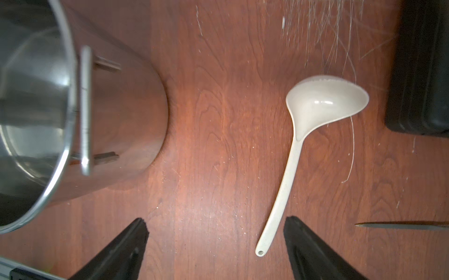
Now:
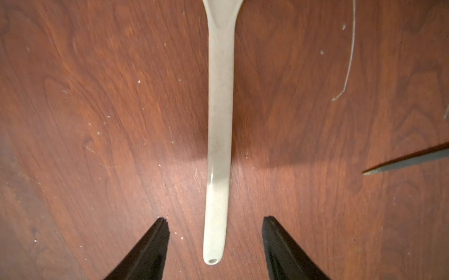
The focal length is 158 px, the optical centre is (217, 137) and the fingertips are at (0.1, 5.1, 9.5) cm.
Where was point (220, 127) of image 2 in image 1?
[288, 178]
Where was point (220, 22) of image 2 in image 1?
[298, 138]
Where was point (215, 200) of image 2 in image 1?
[276, 212]
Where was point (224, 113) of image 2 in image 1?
[291, 173]
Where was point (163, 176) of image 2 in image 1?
[248, 193]
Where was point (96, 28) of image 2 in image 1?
[243, 123]
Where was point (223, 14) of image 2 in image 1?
[300, 136]
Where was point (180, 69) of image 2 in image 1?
[273, 148]
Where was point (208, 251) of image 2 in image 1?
[261, 244]
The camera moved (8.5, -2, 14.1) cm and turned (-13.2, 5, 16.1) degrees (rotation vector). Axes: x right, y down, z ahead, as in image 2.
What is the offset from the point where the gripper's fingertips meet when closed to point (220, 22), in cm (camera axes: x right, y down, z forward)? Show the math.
In image 1: (298, 138)
Lens distortion: small, but non-square pixels can throw off triangulation
Depth by eye ≈ 9.2 cm
Right of the camera ≈ 0.2 cm
Down from the camera ≈ -6.3 cm
From the fingertips = (right, down, depth) − fingertips = (0.2, -6.3, 9.2) − (0.1, 5.1, 9.5) = (0.1, -11.4, -0.3) cm
Would closing now pinch that exact spot? no
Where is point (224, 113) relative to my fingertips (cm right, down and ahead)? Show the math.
In image 1: (291, 173)
Lens distortion: small
With the camera's turn undone = (291, 173) rotated by (13.2, -5, -16.1) degrees = (276, 117)
Shift in x = 276 − 224 = 52 px
Pixels from centre = 276 − 217 = 59 px
Depth = (focal length × move right − pixels from centre × move ahead) / shift = (158 × 8.5 − 59 × 14.1) / 52 = (1343 − 831.9) / 52 = 511.1 / 52 = 9.8 cm
Right of the camera = (x − centre x) × depth / focal length = (224 − 217) × 9.8 / 158 = 0.4 cm
Down from the camera = (y − centre y) × depth / focal length = (113 − 137) × 9.8 / 158 = -1.5 cm
From the fingertips = (right, down, depth) − fingertips = (0.4, -1.5, 9.8) − (0.1, 5.1, 9.5) = (0.3, -6.6, 0.3) cm
Would closing now pinch that exact spot? no
